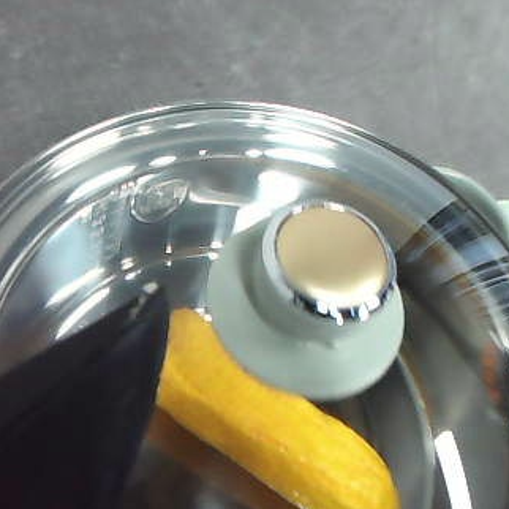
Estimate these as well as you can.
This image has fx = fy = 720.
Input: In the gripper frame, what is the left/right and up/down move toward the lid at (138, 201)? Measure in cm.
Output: The gripper should go 10.4 cm to the left and 6.2 cm down.
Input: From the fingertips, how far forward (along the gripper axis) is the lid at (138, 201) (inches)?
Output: Still 7.5 in.
